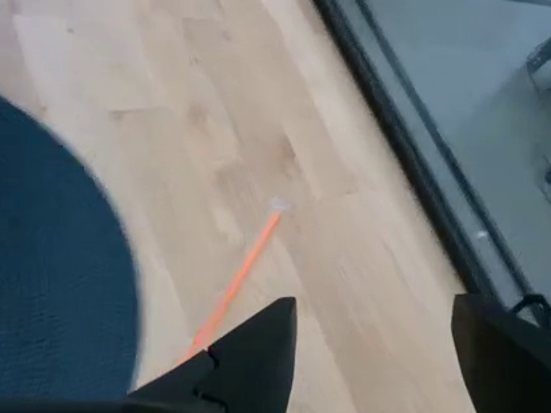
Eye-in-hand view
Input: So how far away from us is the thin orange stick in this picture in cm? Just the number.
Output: 30.1
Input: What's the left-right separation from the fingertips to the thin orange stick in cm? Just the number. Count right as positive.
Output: -9.9
